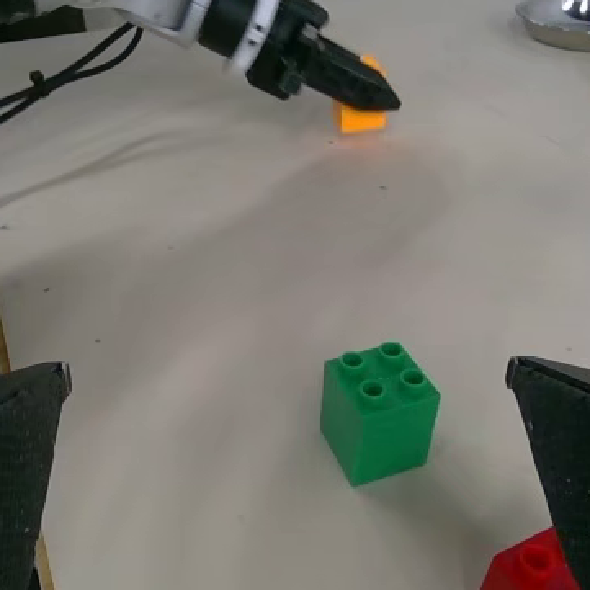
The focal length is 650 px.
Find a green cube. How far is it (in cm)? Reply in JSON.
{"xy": [378, 397], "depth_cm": 22.4}
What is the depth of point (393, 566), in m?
0.221
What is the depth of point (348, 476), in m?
0.248
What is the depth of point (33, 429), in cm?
8.8
